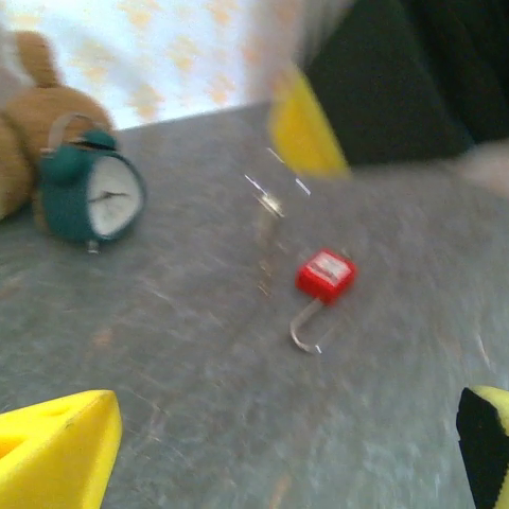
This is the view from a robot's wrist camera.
required lateral move for the red padlock @ 327,275:
Right.
required lateral move for the alarm clock:
Left.
forward distance from the gripper tips along the tool axis to the alarm clock:
28 centimetres.
